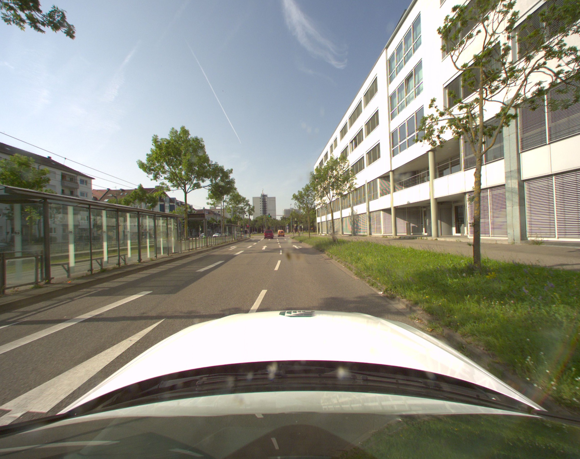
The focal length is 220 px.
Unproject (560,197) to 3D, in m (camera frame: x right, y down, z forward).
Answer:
(10.91, -1.24, 8.88)

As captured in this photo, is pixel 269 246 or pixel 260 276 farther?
pixel 269 246

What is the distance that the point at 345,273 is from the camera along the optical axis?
780cm

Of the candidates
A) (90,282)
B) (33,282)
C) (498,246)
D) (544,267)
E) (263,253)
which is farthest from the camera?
(263,253)

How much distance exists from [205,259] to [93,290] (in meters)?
6.35

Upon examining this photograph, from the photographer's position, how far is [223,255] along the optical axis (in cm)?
1441

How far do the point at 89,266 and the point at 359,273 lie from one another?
34.9ft

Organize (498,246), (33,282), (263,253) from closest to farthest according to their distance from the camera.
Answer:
(33,282) < (498,246) < (263,253)

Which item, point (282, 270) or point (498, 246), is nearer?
point (282, 270)

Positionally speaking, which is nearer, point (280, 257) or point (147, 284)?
point (147, 284)

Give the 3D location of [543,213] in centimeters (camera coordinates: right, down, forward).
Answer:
(1086, -62, 945)

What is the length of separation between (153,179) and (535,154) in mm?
21834

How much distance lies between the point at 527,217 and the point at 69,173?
6756 centimetres

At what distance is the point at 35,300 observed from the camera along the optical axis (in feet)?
16.1

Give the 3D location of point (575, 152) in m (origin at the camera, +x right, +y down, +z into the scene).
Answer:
(10.75, -2.85, 8.27)

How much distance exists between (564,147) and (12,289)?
60.5 ft

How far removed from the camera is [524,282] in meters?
4.08

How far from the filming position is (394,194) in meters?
20.8

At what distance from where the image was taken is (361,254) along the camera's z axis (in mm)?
10326

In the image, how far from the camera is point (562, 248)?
772 cm

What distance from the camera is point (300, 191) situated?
3192 centimetres

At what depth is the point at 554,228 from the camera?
358 inches

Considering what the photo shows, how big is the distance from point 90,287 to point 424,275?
8.96 metres
